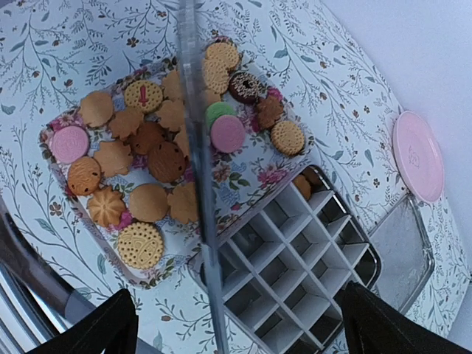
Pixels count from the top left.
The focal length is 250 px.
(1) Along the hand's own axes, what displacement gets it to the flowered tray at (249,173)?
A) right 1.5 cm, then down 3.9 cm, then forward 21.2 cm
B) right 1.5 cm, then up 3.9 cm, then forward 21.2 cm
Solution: A
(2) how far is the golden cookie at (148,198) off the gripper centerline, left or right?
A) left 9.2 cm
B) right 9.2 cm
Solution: A
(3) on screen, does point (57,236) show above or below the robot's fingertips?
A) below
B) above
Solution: B
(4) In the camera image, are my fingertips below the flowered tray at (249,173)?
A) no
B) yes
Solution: B
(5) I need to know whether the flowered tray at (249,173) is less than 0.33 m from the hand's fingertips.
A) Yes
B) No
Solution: A
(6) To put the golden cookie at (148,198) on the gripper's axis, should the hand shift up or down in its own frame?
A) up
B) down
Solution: B
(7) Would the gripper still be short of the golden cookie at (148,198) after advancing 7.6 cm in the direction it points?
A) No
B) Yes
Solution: B
